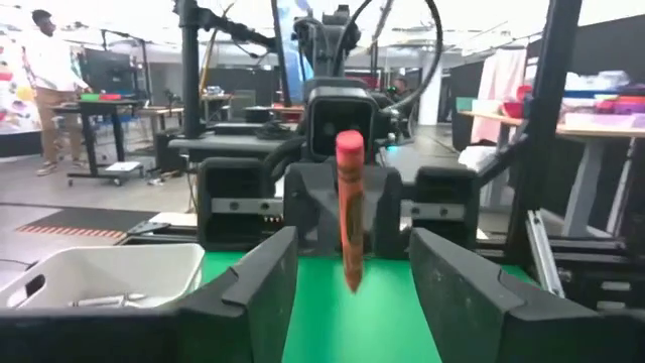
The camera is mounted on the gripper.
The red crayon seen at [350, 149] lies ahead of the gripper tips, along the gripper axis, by 0.5 centimeters.
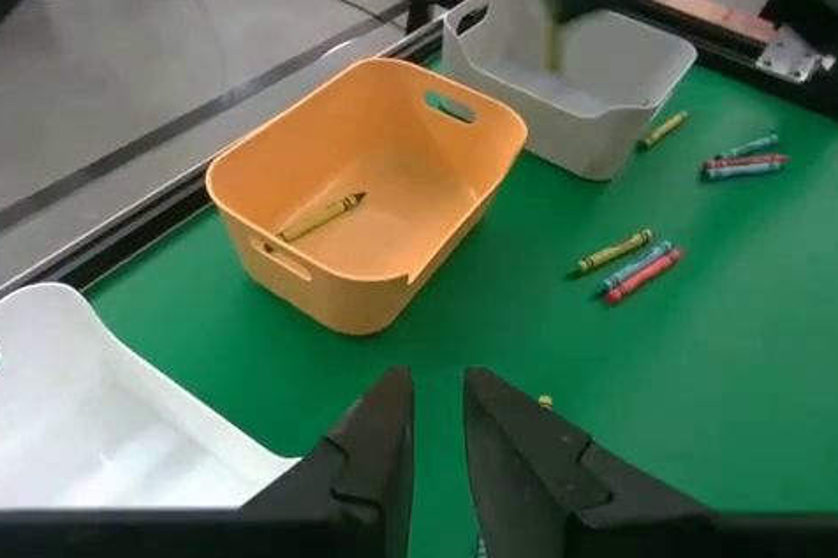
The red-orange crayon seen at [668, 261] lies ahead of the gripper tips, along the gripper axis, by 31.9 centimeters.
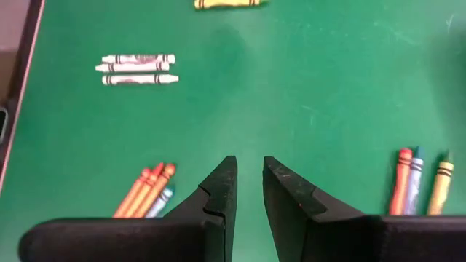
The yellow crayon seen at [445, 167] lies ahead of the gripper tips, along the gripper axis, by 8.3 centimeters.
